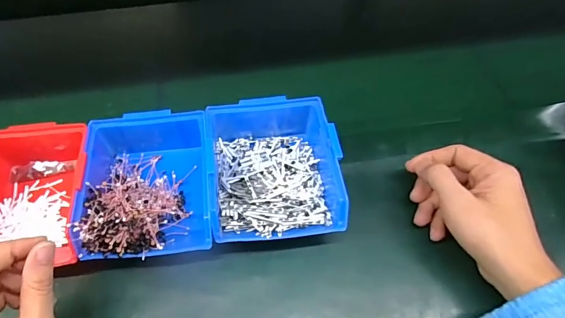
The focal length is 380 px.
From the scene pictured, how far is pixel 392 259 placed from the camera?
38.6cm

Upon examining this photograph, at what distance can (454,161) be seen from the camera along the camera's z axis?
15.17 inches

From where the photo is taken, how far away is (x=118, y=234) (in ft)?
1.056

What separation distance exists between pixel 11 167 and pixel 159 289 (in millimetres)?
223

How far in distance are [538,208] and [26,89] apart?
1.061 meters

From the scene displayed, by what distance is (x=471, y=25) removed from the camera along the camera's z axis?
0.746 metres

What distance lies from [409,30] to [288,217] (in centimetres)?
60.8

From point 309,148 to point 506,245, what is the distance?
0.623 ft

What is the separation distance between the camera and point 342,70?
661 millimetres

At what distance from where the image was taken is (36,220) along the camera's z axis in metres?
0.364

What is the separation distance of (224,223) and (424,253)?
0.192m

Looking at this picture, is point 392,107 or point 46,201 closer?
point 46,201

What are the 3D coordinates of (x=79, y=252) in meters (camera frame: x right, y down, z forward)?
(-0.180, 0.083, 0.318)

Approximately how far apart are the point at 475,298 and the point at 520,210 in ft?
0.285

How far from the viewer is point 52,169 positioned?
38.8 centimetres

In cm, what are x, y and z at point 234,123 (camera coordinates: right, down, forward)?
(-5.8, -4.2, 43.6)

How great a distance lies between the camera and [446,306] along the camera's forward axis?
0.368 meters

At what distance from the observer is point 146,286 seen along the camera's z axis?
1.180 ft

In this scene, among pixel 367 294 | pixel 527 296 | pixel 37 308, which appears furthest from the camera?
pixel 367 294

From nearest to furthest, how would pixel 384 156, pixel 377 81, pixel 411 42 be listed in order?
pixel 384 156
pixel 377 81
pixel 411 42

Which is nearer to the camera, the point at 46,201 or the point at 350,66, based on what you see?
the point at 46,201

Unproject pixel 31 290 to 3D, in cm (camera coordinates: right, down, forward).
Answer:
(-17.5, 9.2, 24.7)

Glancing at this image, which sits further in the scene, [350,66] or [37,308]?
[350,66]
